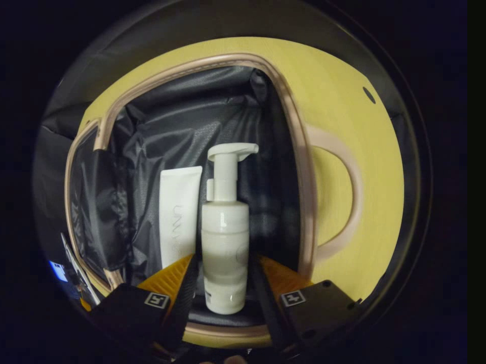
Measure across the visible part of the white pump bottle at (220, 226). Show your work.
Actual size ≈ 3.5 cm
Opposite edges: (201, 225), (249, 229)
Size in the image = sqrt((249 - 201)^2 + (229 - 225)^2) = 48 px
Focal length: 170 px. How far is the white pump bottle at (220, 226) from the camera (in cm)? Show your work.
Depth = focal length * actual size / size in the image = 170 * 3.5 / 48 = 12.4 cm
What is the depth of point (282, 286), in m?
0.083
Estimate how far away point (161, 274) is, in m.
0.099
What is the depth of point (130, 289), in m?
0.070
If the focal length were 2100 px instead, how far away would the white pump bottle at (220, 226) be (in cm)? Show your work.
Depth = focal length * actual size / size in the image = 2100 * 3.5 / 48 = 153.1 cm
